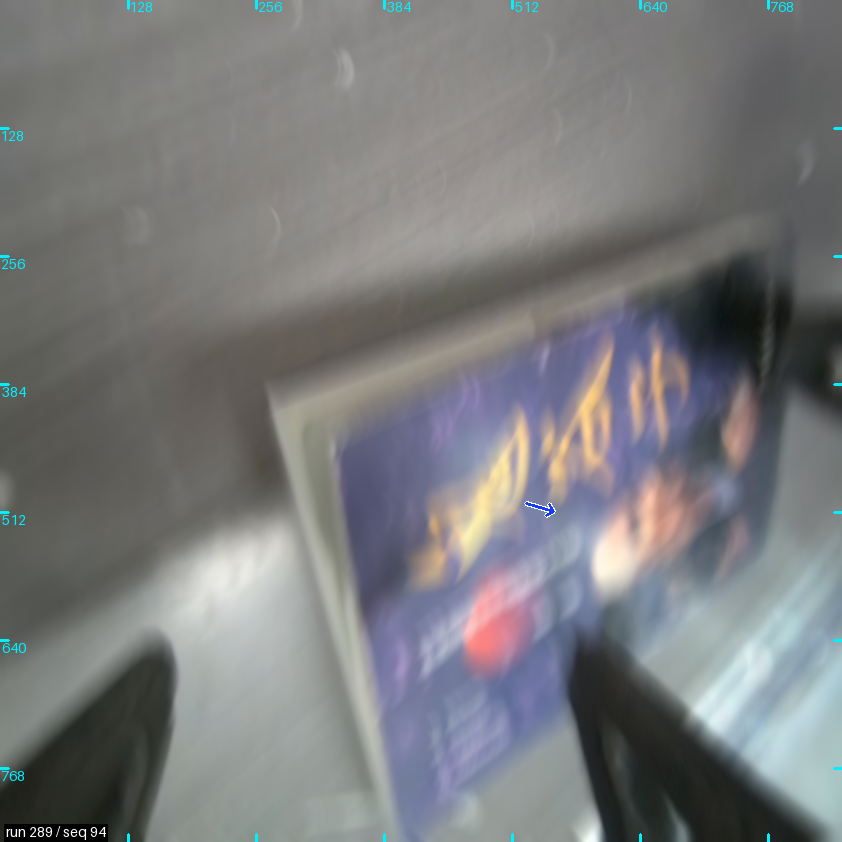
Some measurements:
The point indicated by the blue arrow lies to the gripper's right.
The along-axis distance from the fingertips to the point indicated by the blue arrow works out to 0.053 meters.
